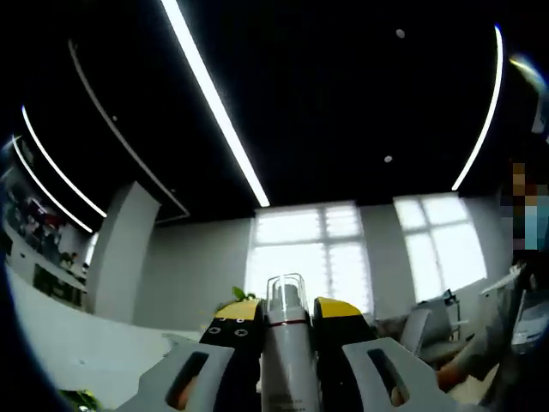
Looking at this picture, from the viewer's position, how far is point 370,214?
103.91 inches

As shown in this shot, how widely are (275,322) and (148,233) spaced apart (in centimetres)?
318.2

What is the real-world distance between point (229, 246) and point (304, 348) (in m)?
2.899

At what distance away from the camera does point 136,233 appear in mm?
2132

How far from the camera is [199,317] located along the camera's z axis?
7.289 feet

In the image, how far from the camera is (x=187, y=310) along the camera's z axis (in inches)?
90.56

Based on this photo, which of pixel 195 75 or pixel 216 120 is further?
pixel 216 120

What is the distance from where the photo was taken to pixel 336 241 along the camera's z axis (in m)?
2.541

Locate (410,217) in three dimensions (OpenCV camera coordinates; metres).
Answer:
(2.047, 0.008, 2.422)

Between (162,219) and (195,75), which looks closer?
(195,75)

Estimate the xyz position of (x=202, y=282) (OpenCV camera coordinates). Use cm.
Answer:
(-126.7, 103.2, 253.0)

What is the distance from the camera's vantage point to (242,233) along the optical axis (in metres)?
2.889

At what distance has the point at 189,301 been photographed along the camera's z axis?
7.795 ft

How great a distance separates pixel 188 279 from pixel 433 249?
3.929 m

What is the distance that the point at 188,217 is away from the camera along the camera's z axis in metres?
3.334

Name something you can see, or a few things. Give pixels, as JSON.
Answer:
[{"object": "white counter", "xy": [77, 348]}, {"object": "white bottle", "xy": [286, 356]}]

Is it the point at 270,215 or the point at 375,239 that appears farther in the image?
the point at 270,215

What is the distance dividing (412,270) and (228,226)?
2.976 m
